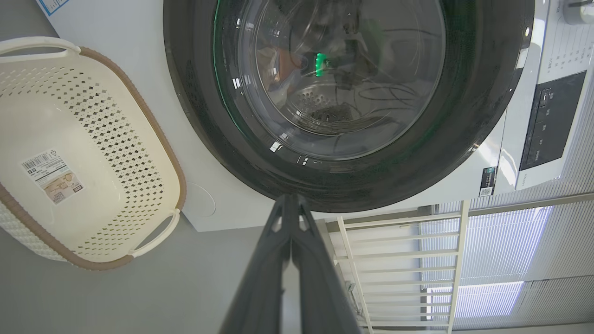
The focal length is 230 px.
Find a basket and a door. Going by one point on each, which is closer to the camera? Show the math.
Basket: at (116, 138), depth ≈ 38.2 cm
Door: at (463, 121), depth ≈ 27.7 cm
Compare the depths: 27.7 < 38.2
Answer: door
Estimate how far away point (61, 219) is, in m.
0.317
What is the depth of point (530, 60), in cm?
25.8
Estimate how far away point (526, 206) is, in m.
1.203
